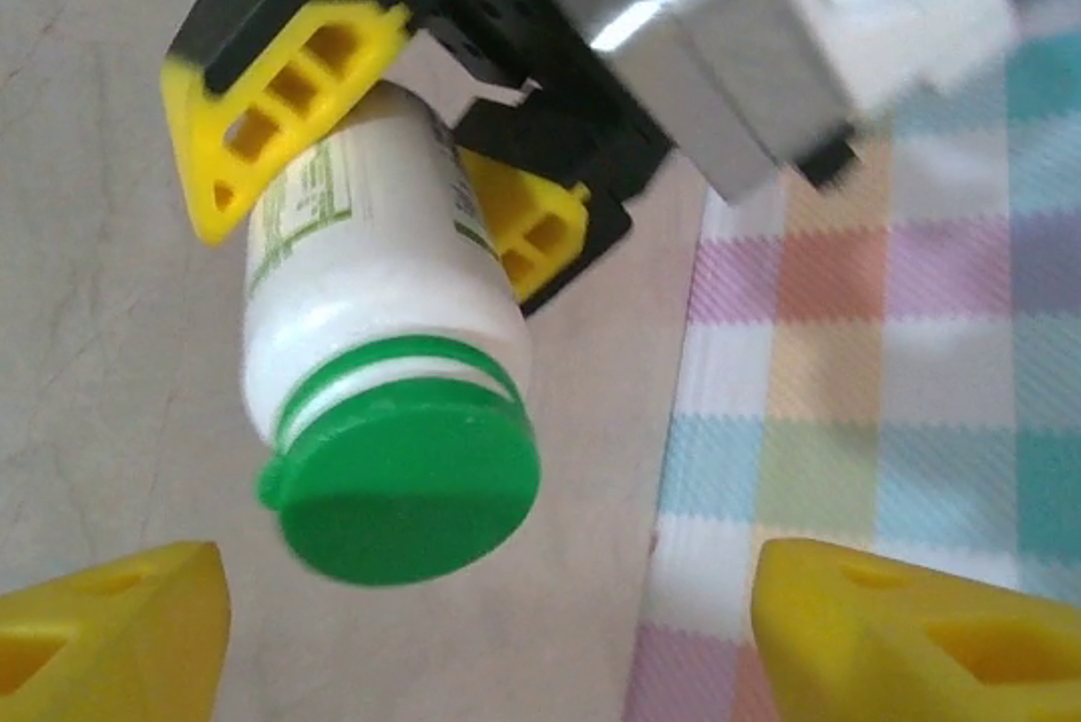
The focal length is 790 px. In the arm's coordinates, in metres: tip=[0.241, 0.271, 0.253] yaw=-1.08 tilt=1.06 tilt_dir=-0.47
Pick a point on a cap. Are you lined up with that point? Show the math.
Cap: pixel (404, 487)
Where the gripper would land, going straight down: (292, 543)
Error right in the image ≈ 0.011 m
Error up in the image ≈ 0.008 m
Image right, in the arm's axes = (cos(yaw), sin(yaw)) = (cos(-1.08), sin(-1.08)) = (0.471, -0.882)
Image up, in the arm's axes = (-sin(yaw), cos(yaw)) = (0.882, 0.471)
Move = error right * image right + error up * image up = 0.011 * (0.471, -0.882) + 0.008 * (0.882, 0.471) = (0.012, -0.006) m
Target = tip + move = (0.241, 0.271) + (0.012, -0.006) = (0.253, 0.265) m
Distance to move = sqrt(0.012^2 + (-0.006)^2) = 0.013 m
Lined up (within 0.02 m)? 0.013 < 0.02, so yes
